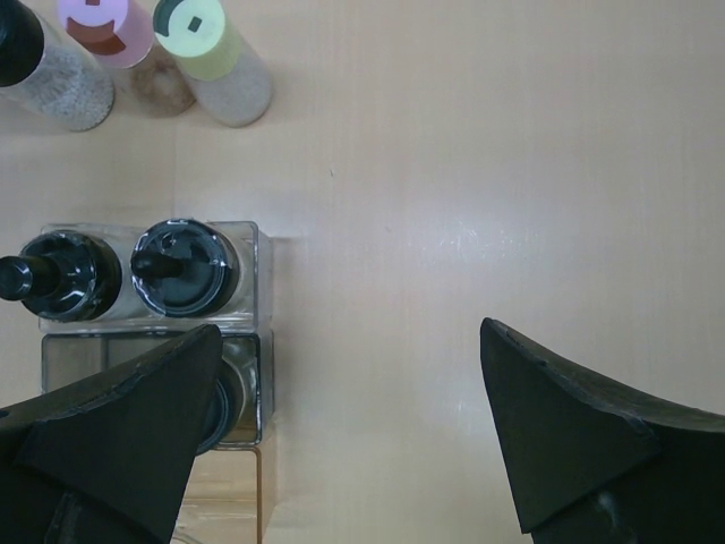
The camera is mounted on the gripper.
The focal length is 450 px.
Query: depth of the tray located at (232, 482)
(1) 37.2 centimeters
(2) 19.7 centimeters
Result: 1
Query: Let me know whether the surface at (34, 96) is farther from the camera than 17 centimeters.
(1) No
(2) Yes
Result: 2
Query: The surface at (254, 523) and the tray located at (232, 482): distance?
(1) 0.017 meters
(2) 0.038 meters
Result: 2
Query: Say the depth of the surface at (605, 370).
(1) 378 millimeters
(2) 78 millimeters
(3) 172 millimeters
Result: 1
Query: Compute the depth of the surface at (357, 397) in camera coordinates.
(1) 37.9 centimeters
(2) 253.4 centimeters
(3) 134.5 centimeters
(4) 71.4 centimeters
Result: 1
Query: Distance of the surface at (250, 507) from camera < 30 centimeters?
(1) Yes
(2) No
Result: 2
